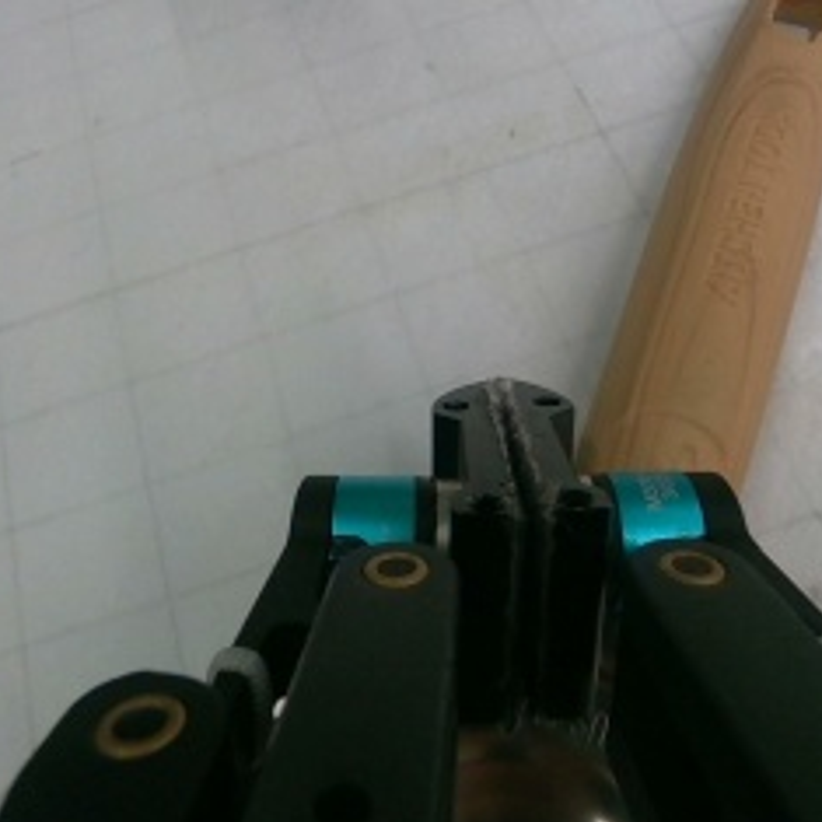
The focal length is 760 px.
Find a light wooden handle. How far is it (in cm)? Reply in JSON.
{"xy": [725, 264], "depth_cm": 10.8}
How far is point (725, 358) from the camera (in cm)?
10.2
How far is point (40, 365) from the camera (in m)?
0.136
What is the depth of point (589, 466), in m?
0.095
